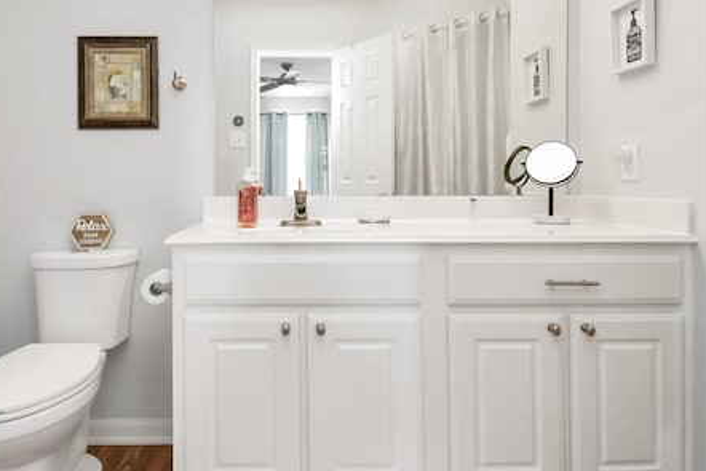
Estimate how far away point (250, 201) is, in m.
1.85
